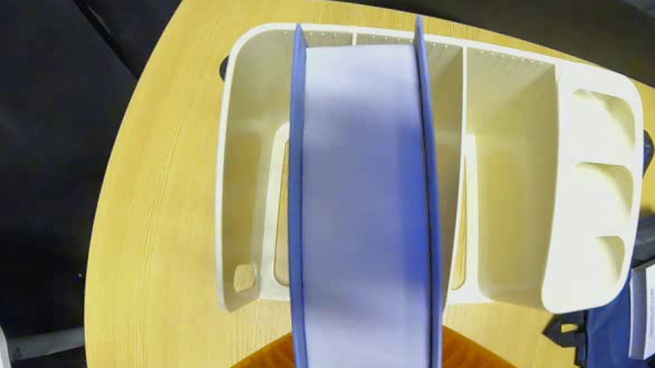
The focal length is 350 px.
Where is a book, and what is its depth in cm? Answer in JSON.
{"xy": [364, 262], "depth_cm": 9.5}
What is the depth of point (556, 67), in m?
0.217
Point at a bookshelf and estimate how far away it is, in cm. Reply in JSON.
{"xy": [510, 173], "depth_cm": 29.1}
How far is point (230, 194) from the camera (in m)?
0.204
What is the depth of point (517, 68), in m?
0.228
